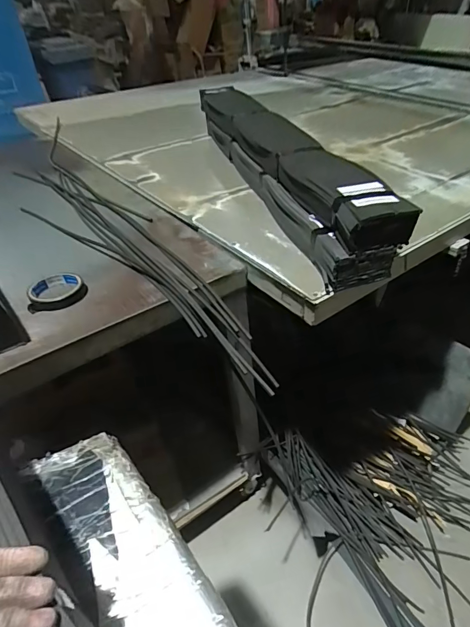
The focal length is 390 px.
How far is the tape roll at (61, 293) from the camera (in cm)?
68.5
